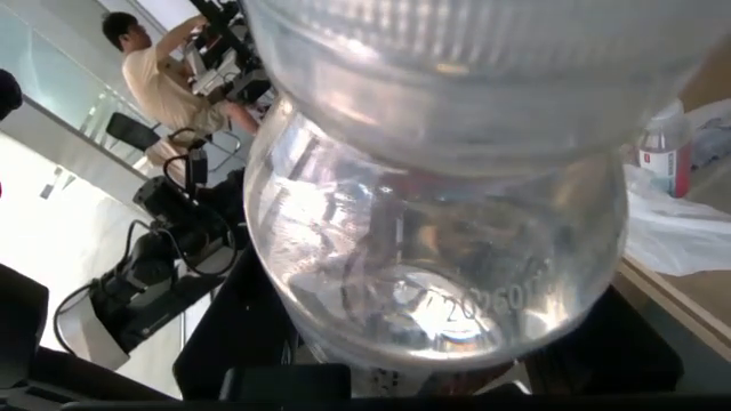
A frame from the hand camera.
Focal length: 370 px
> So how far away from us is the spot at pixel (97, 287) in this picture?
about 0.550 m
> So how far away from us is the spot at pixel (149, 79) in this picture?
about 2.044 m
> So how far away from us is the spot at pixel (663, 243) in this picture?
about 0.456 m
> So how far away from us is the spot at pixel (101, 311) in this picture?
about 0.553 m
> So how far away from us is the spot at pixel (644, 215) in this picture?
about 0.456 m
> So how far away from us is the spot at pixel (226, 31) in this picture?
about 1.522 m
